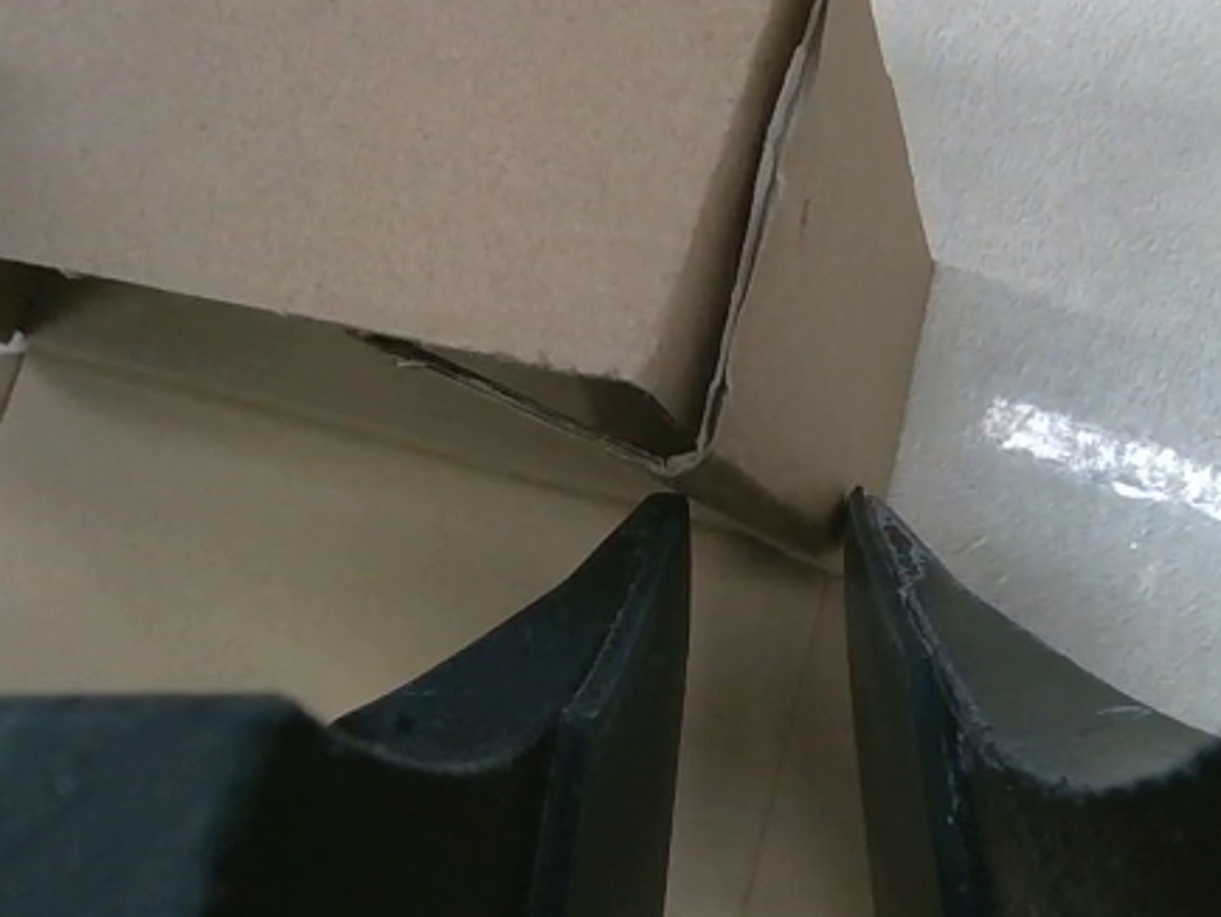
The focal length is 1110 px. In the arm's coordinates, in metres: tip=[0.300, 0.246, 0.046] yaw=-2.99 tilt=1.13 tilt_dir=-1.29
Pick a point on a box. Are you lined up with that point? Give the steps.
Box: pixel (398, 220)
Going straight down, the gripper lands at: (763, 518)
Gap right in the image ≈ -0.015 m
Gap up in the image ≈ 0.017 m
Image right, in the arm's axes = (cos(yaw), sin(yaw)) = (cos(-2.99), sin(-2.99)) = (-0.989, -0.151)
Image up, in the arm's axes = (-sin(yaw), cos(yaw)) = (0.151, -0.989)
Move = gap right × image right + gap up × image up = -0.015 × (-0.989, -0.151) + 0.017 × (0.151, -0.989) = (0.017, -0.015) m
New position = tip + move = (0.300, 0.246) + (0.017, -0.015) = (0.317, 0.231) m
Distance to move = √(0.017² + (-0.015)²) = 0.023 m
Lined up (within 0.02 m)? 0.023 ≥ 0.02, so no
